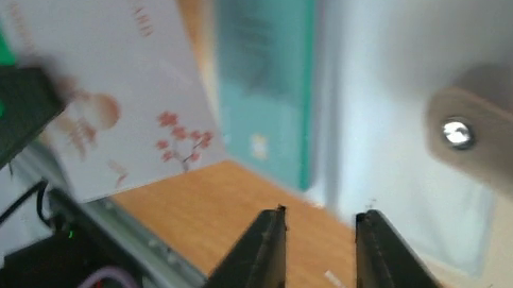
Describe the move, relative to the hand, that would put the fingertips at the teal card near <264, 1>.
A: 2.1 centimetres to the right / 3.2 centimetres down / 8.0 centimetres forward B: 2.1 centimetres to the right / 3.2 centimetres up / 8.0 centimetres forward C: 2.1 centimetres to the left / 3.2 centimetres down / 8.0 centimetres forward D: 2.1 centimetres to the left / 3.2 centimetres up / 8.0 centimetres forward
D
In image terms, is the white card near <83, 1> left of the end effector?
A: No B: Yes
B
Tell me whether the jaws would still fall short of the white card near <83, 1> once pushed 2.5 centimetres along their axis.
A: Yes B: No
A
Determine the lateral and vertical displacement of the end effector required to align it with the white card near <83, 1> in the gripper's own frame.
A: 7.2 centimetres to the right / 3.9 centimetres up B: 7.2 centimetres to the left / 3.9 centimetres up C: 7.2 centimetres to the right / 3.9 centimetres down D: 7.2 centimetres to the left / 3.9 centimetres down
B
